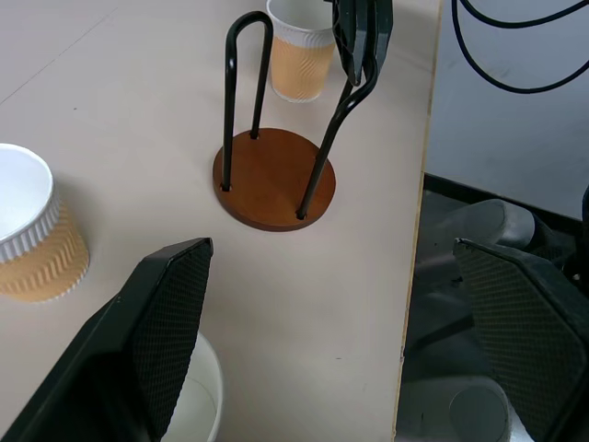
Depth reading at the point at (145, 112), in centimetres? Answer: 35.0 cm
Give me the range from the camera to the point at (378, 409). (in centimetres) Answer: 23.7 cm
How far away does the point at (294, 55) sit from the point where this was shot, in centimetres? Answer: 33.7 cm
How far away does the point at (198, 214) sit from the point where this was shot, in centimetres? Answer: 29.6 cm
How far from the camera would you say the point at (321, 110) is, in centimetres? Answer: 37.8 cm
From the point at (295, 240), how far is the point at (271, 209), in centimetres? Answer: 3.2 cm
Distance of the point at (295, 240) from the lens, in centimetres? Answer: 29.2 cm
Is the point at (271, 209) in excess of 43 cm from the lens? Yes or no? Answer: no
